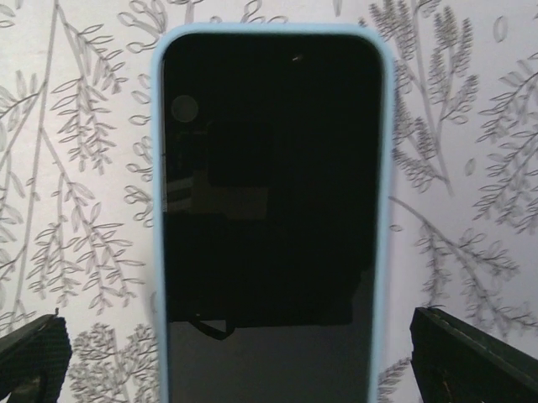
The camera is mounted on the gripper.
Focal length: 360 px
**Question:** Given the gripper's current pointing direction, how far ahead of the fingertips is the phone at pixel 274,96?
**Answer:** 4.9 cm

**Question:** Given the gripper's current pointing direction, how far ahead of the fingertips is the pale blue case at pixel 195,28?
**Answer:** 5.5 cm

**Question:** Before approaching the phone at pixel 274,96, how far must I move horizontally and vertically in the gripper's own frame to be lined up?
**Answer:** right 0.9 cm, then up 5.3 cm

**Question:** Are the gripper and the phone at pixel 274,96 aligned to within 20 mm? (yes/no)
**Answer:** no

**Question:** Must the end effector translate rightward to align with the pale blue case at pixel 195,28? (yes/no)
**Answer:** no

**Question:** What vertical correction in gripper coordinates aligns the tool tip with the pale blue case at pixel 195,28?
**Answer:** up 7.3 cm

